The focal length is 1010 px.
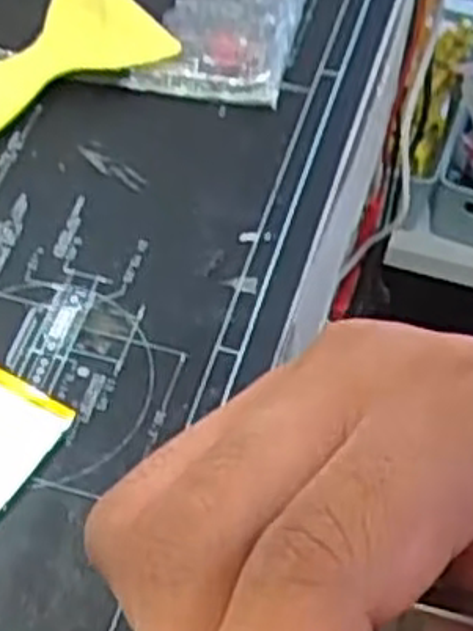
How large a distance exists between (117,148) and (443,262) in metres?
0.659

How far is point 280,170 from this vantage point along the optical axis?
0.364 m

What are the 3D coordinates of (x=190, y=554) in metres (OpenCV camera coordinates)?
(-0.007, 0.036, 0.150)

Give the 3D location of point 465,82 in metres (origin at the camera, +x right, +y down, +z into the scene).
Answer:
(0.211, -0.211, 0.995)

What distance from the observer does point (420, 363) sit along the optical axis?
170mm

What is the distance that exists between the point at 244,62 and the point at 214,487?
245 mm

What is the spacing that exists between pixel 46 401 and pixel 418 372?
15.3 cm

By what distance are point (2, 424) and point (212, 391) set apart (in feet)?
0.208

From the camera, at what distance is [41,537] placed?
0.892 ft

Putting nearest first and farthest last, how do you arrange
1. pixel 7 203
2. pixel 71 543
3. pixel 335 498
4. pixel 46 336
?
1. pixel 335 498
2. pixel 71 543
3. pixel 46 336
4. pixel 7 203

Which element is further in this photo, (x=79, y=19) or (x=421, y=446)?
(x=79, y=19)

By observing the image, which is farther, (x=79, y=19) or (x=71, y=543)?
(x=79, y=19)

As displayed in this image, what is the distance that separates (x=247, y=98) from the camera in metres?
0.371

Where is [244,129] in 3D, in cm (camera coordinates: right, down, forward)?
(0.2, -6.4, 37.0)

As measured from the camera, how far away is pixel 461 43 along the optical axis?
1044 mm

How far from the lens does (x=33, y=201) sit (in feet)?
1.133

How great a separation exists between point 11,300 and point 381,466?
19.4cm

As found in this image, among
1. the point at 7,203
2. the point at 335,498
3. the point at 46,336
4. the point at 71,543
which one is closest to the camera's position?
the point at 335,498

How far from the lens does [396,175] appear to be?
0.570 metres

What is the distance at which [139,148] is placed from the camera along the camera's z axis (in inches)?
14.27

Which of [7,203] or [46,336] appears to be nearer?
[46,336]

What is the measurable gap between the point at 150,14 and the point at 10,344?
0.135m

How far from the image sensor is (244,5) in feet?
1.273
